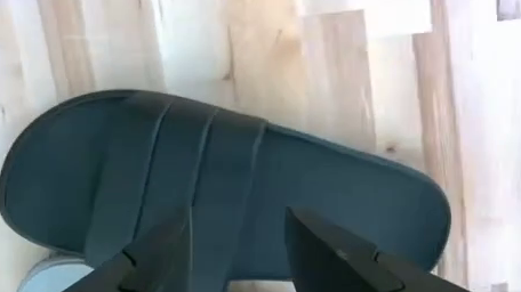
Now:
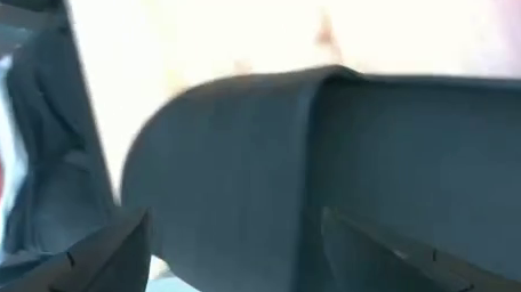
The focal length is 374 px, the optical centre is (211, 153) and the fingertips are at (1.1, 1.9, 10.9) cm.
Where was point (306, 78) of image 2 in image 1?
[247, 123]
